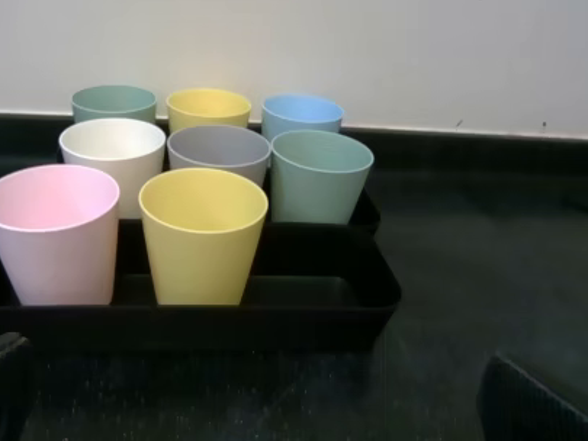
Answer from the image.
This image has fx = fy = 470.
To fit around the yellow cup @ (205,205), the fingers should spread 6.3 centimeters.
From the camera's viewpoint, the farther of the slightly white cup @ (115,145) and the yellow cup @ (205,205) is the slightly white cup.
